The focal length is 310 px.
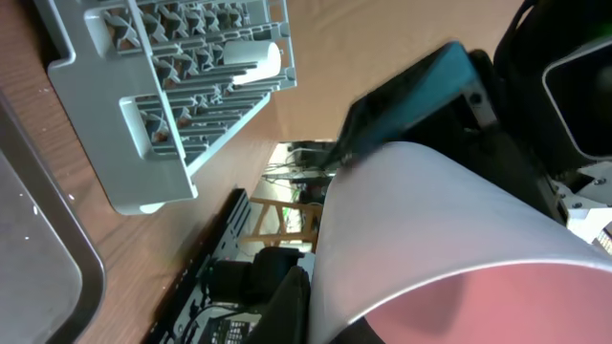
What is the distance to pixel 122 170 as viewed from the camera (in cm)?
30.8

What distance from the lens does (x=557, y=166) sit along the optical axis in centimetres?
14.2

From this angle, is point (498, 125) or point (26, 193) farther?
point (26, 193)

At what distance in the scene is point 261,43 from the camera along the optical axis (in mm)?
531

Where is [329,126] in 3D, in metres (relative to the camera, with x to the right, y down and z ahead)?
(0.061, -0.132, 0.896)

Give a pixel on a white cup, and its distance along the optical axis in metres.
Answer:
[254,58], 0.532 metres

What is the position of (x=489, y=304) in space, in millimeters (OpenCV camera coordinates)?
(58, 43, 99)

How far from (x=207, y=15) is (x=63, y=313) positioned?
449 millimetres

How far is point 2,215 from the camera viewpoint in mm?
233

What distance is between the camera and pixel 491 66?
14.3cm

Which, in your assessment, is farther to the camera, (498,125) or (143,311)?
(143,311)

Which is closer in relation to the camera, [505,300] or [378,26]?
[505,300]

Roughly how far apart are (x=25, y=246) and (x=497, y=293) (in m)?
0.33

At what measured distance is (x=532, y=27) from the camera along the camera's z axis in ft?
0.46

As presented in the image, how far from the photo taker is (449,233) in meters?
0.06

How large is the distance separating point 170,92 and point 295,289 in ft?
1.36

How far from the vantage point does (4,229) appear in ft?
0.77

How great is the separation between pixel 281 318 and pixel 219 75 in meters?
0.50
